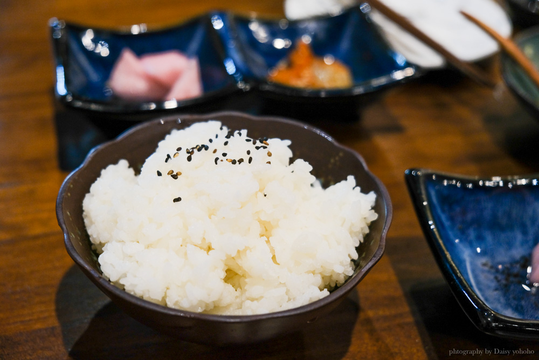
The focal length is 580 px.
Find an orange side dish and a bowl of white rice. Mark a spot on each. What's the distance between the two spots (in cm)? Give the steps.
Orange side dish: at (311, 70), depth ≈ 33.1 cm
Bowl of white rice: at (223, 225), depth ≈ 18.5 cm
Offset across the image ≈ 8.7 cm
Depth offset = 33.1 - 18.5 = 14.6 cm
Distance = √(offset across the image² + depth offset²) = √(8.7² + 14.6²) = 17.0 cm
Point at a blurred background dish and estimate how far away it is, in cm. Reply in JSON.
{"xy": [219, 72], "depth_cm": 31.1}
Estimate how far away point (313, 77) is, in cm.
32.5
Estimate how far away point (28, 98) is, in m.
0.311
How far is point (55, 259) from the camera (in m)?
0.232
